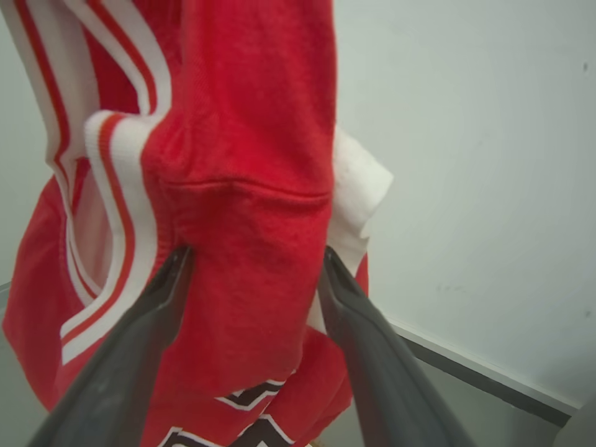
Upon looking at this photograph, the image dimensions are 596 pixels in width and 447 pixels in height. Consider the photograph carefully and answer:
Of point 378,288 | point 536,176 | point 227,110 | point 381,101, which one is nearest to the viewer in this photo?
point 227,110

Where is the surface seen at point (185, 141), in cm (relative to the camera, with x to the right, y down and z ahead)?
(-3.7, -2.7, 9.6)

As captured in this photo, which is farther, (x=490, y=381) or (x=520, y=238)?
(x=490, y=381)

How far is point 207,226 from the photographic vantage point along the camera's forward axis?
10.6cm

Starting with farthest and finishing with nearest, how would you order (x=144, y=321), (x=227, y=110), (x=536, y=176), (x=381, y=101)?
1. (x=381, y=101)
2. (x=536, y=176)
3. (x=227, y=110)
4. (x=144, y=321)

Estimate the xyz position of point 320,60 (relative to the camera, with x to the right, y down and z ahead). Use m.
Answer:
(0.006, -0.049, 0.094)

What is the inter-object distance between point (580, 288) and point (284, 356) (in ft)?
1.894

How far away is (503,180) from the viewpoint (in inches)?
19.64

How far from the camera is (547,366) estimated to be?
1.791 feet

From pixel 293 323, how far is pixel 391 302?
2.039 ft

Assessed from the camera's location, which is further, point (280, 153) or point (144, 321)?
point (280, 153)

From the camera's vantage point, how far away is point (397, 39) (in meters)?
0.513

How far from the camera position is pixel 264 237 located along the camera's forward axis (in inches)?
4.11

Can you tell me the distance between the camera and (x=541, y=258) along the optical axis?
0.503 meters

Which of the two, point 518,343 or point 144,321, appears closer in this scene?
point 144,321

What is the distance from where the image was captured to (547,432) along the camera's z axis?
1.839 ft

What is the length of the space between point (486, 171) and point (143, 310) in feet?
1.831

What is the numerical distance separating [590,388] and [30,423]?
1029 millimetres

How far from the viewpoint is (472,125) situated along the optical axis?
0.499 meters

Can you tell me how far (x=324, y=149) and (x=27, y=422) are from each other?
0.777 metres

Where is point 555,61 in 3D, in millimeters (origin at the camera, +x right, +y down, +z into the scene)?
(335, -210, 422)

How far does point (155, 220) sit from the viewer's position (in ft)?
0.344

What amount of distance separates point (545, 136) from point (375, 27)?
30.6 centimetres
